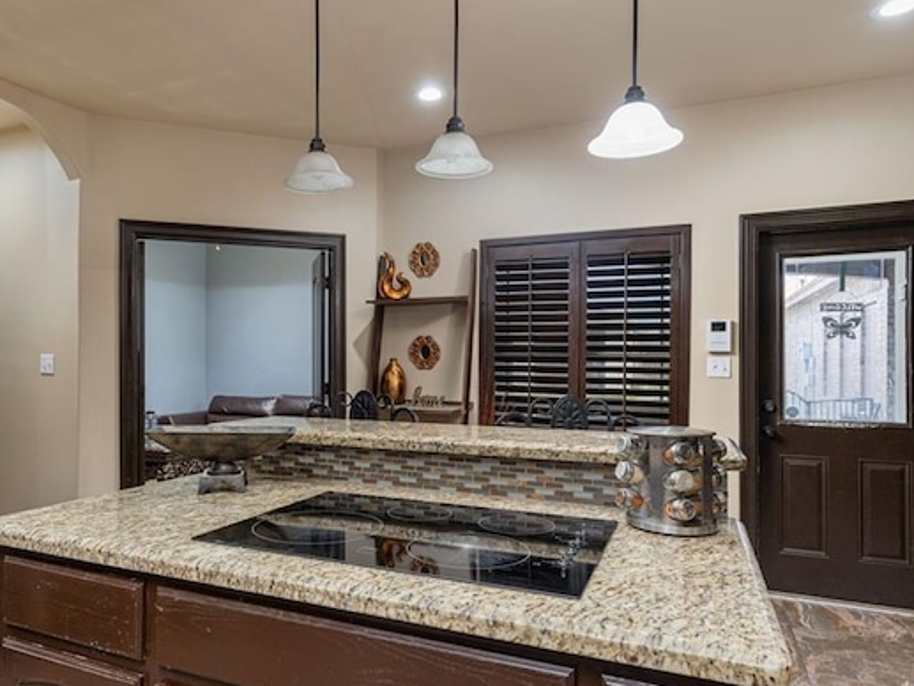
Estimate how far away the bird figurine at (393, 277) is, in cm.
441.0
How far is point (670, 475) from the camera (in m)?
1.35
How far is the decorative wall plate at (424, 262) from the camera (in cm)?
441.0
